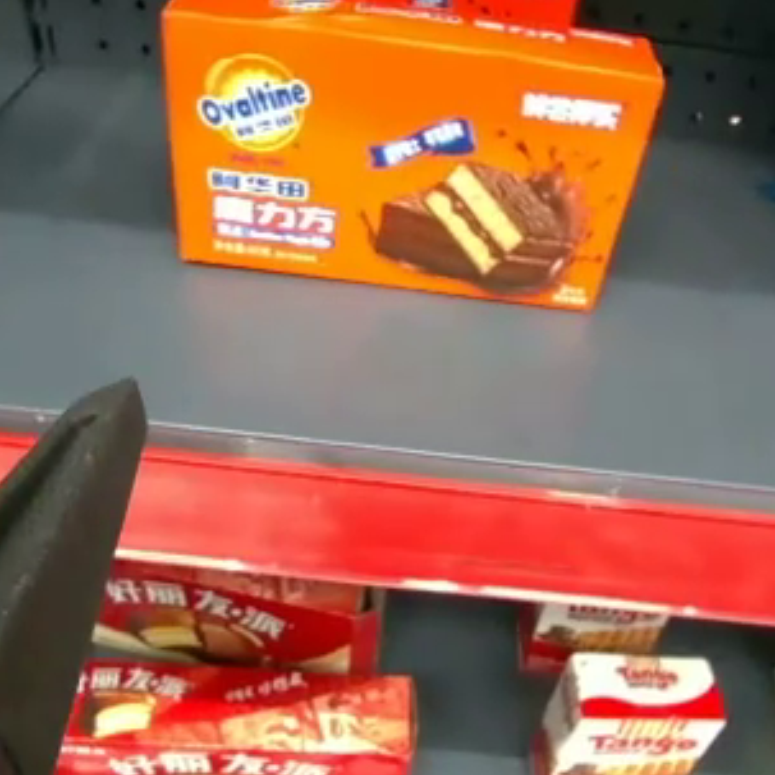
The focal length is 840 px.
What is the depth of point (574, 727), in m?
0.576
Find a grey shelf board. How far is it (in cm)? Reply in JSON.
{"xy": [625, 400], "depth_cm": 33.9}
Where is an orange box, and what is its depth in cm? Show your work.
Pixel: (407, 141)
Edges: (169, 114), (636, 176)
Size in the image = √((636 - 169)² + (176 - 114)²) = 471 px
Real size ≈ 18.9 cm
Depth = focal length · real size / size in the image = 840 · 18.9 / 471 = 33.7 cm
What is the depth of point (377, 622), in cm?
63.9
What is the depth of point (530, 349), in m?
0.358
